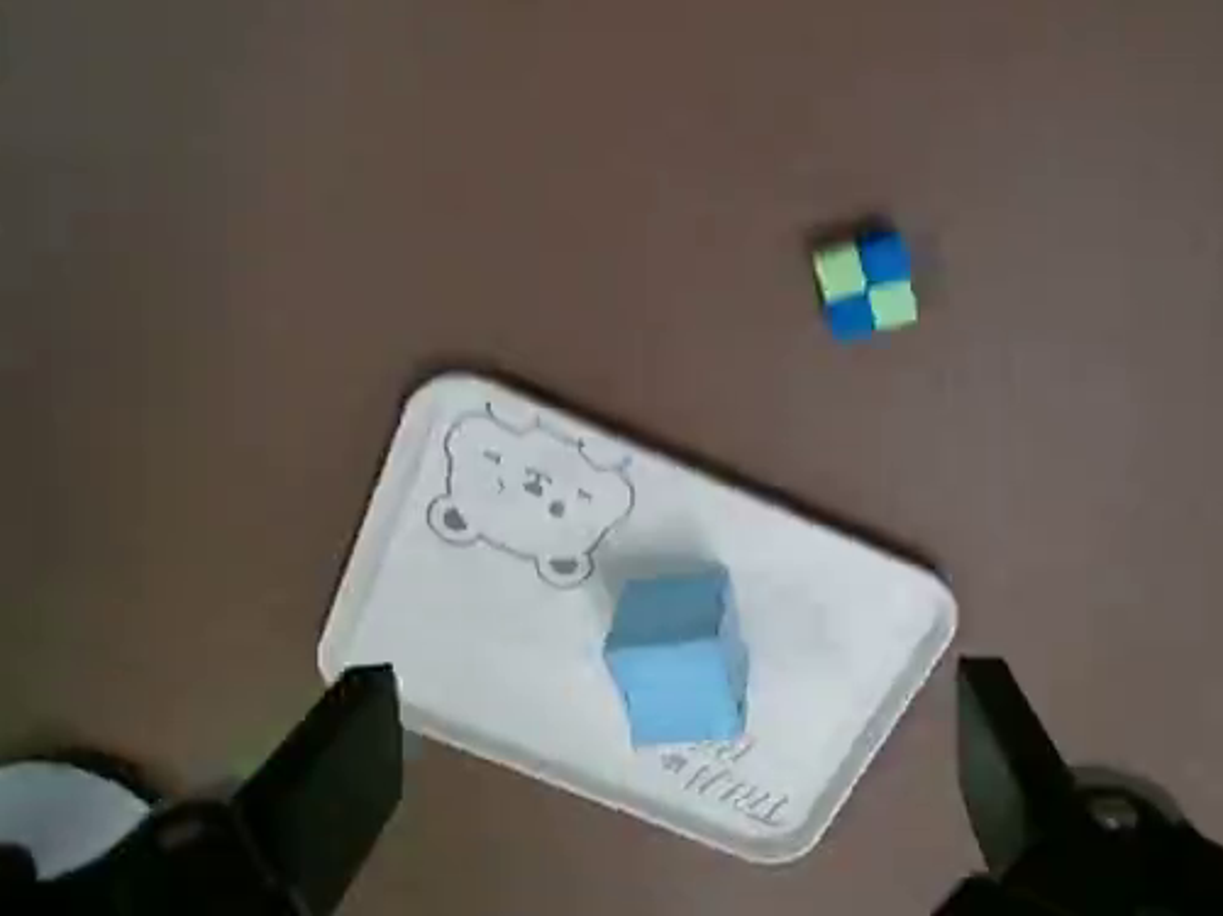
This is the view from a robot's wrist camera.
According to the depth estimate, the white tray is 51 centimeters from the camera.
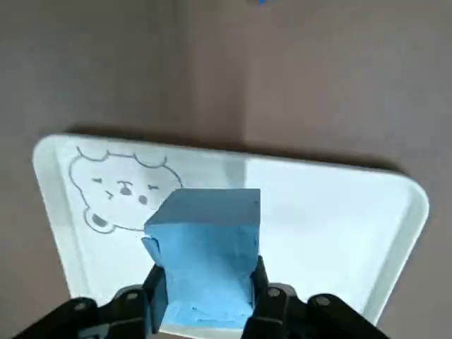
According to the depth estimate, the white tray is 21 centimeters from the camera.
